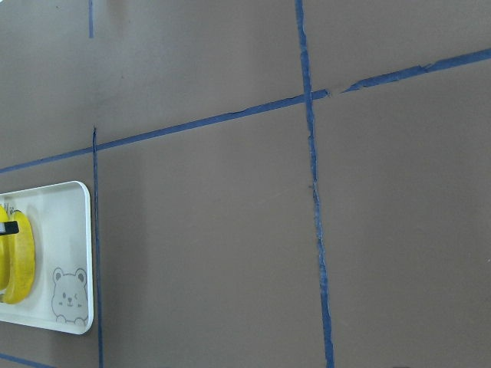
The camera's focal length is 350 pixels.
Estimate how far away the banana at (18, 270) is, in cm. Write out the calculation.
True size ≈ 17.0 cm
Edge pixels: (15, 303), (25, 215)
Size in the image = √((25 − 15)² + (303 − 215)²) = 89 px
Depth = focal length × true size ÷ size in the image = 350 × 17.0 ÷ 89 = 66.9 cm
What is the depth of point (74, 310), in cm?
63.4
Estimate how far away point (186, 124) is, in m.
0.525
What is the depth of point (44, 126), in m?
0.711
